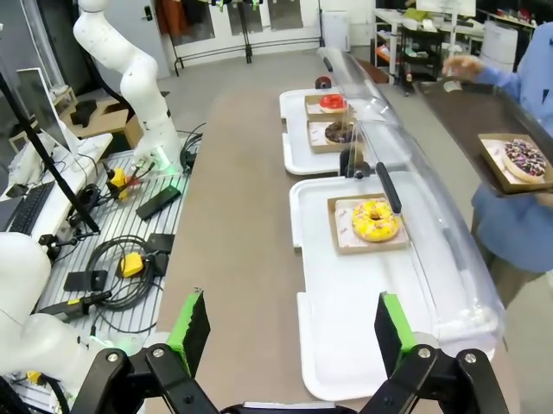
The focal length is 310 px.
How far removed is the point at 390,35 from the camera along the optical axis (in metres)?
2.736

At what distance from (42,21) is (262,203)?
4.452 m

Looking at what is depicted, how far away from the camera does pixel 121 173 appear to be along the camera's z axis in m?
0.981

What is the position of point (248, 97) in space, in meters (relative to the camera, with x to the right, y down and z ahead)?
(-0.105, -0.423, 1.083)

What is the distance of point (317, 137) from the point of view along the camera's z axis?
835mm

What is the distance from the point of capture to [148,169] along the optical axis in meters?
1.035

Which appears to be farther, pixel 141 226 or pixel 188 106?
pixel 188 106

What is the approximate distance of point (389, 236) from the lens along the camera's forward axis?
1.825ft

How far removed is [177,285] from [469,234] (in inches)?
20.05

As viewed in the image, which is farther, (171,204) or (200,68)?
(200,68)

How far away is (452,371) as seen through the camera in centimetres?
8.6

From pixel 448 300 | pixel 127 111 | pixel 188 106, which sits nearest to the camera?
pixel 448 300

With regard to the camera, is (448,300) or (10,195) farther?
(10,195)

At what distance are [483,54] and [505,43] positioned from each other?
334 mm

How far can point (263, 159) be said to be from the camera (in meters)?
0.807

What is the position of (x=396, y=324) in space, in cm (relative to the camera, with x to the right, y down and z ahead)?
(4.7, 4.3, 11.2)

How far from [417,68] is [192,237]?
3131mm

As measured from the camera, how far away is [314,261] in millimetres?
560

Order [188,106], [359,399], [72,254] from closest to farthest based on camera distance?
[359,399] → [72,254] → [188,106]

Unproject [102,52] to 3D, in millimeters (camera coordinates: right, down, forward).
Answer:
(-526, -489, 751)

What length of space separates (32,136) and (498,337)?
914mm

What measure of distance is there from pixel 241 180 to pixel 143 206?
1.284ft

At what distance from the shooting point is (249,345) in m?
0.472
